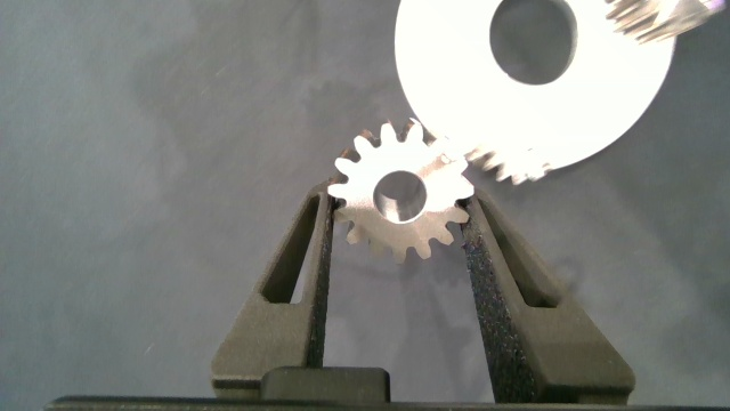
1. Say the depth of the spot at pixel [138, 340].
226 millimeters
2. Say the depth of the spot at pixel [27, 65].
210 millimeters
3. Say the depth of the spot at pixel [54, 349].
229 millimeters
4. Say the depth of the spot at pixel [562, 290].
79 millimeters
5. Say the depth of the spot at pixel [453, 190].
106 millimeters
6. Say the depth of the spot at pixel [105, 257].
221 millimeters
